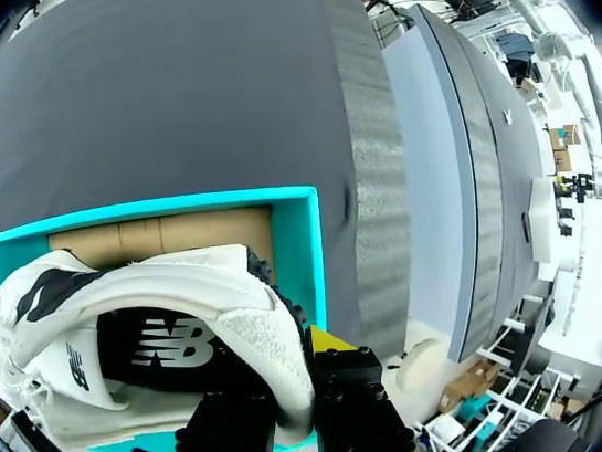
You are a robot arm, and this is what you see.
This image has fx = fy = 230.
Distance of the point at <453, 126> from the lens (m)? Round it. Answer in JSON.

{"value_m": 0.54}

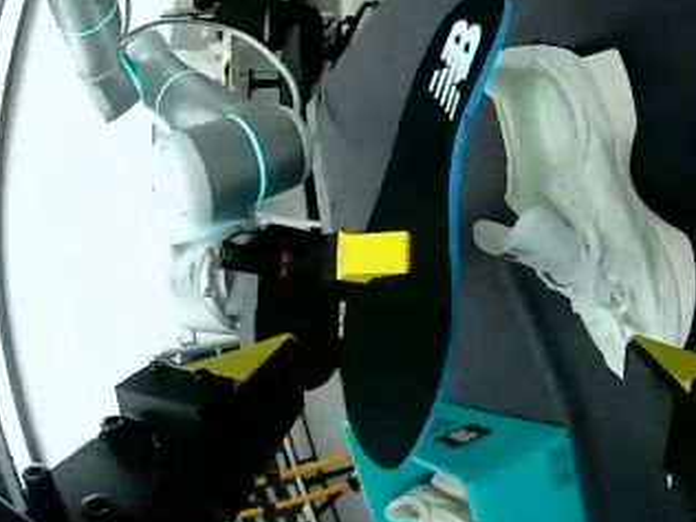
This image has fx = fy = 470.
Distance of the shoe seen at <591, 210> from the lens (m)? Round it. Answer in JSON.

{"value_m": 0.28}

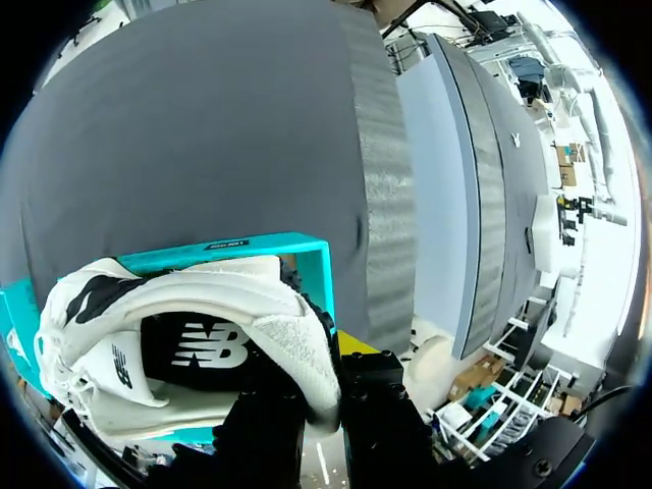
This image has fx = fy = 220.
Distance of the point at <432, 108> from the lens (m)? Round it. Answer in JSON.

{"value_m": 0.59}

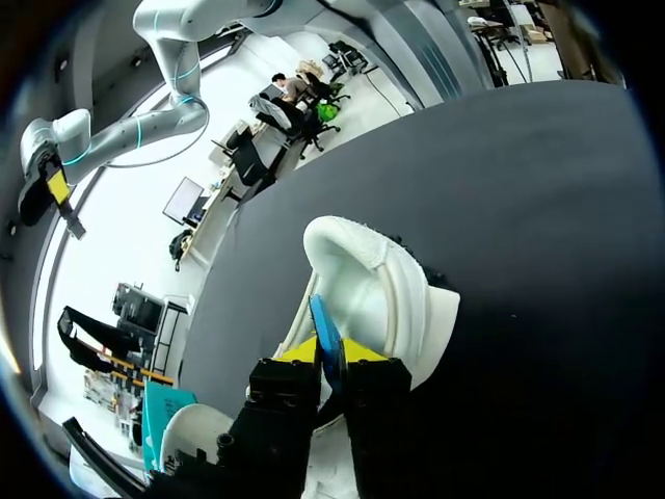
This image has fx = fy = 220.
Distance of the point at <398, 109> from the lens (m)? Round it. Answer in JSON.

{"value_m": 1.81}

